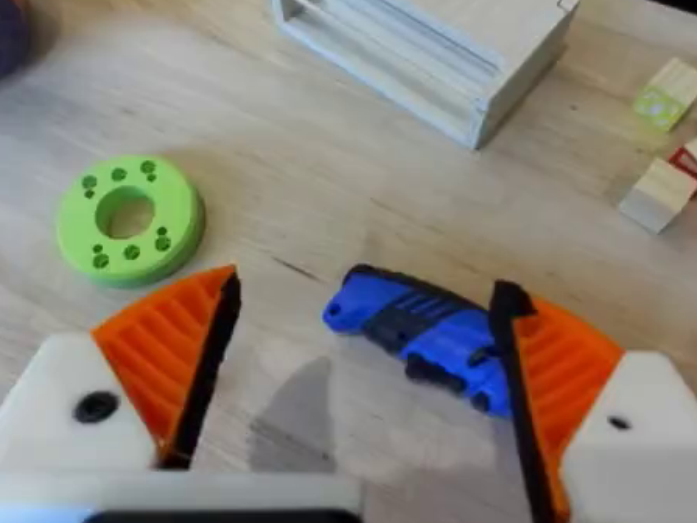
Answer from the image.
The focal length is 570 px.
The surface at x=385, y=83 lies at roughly 40.4 centimetres from the camera.
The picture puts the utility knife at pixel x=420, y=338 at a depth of 31.0 centimetres.
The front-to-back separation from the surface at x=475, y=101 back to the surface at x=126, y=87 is 6.8 centimetres.
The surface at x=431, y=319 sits 31.0 centimetres from the camera.
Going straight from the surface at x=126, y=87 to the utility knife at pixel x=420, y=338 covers 28.6 centimetres.
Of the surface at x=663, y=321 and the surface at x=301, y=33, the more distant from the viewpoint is the surface at x=301, y=33.
